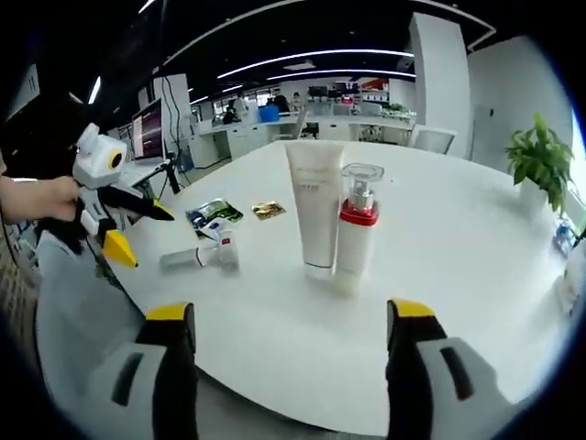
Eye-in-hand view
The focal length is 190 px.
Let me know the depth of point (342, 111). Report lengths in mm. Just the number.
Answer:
3751
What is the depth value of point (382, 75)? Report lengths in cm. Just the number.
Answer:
407.7
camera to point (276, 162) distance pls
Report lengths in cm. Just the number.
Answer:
77.6
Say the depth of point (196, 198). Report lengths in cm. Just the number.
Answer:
56.9
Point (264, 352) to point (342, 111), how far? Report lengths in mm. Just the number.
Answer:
4563
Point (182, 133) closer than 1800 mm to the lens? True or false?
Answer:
False.
